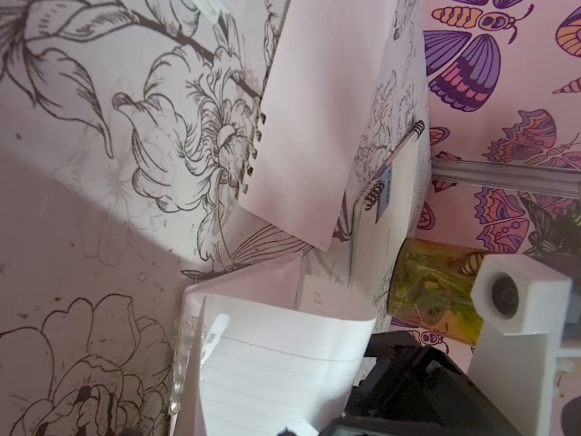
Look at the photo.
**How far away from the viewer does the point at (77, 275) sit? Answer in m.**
0.118 metres from the camera.

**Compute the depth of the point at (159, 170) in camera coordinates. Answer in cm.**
14.8 centimetres.

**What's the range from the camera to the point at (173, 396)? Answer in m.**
I'd estimate 0.179 metres.

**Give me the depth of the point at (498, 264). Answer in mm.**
That's 212 millimetres.

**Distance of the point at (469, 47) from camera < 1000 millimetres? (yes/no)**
yes

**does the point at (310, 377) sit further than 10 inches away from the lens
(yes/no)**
no

